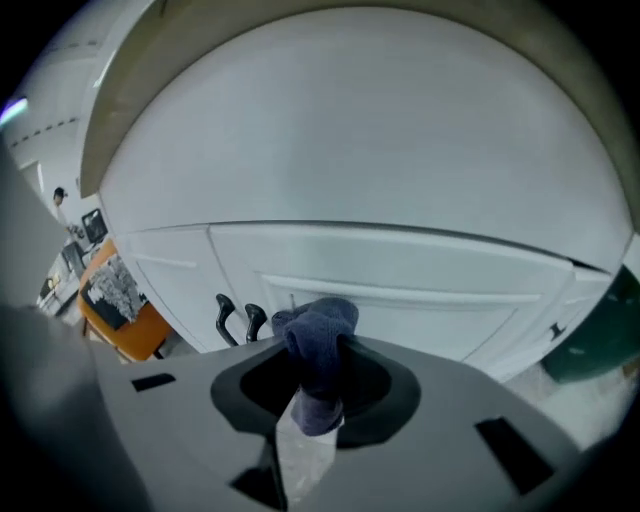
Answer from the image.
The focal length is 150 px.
Question: From this vantage point, how far off is point (329,330)? No need to be exact.
Answer: 89 mm

Question: What depth would a depth sensor at the camera report for the cloth located at (318,336)? No need to be exact. It may not be in the frame, in which case answer unknown.
Answer: 85 mm

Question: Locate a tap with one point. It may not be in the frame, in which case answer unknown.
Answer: unknown

